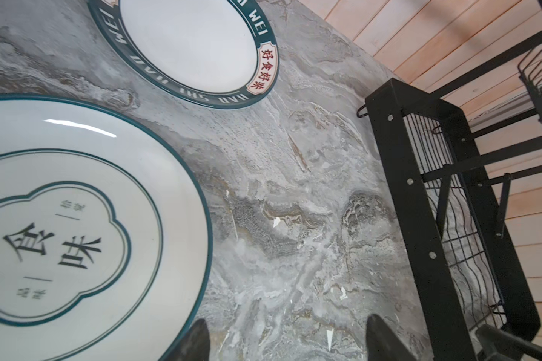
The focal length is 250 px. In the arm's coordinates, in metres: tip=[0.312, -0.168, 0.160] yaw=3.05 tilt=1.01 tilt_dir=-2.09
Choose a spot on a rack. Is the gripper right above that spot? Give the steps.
Rack: at (420, 219)
Where the gripper would land: (184, 319)
Error right in the image ≈ 0.274 m
Error up in the image ≈ 0.109 m
Image right, in the arm's axes = (cos(yaw), sin(yaw)) = (cos(3.05), sin(3.05)) = (-0.996, 0.091)
Image up, in the arm's axes = (-sin(yaw), cos(yaw)) = (-0.091, -0.996)
Move = error right × image right + error up × image up = 0.274 × (-0.996, 0.091) + 0.109 × (-0.091, -0.996) = (-0.283, -0.084) m
Target = tip + move = (0.312, -0.168) + (-0.283, -0.084) = (0.029, -0.252) m
Distance to move = √((-0.283)² + (-0.084)²) = 0.295 m
Lined up (within 0.02 m)? 0.295 ≥ 0.02, so no
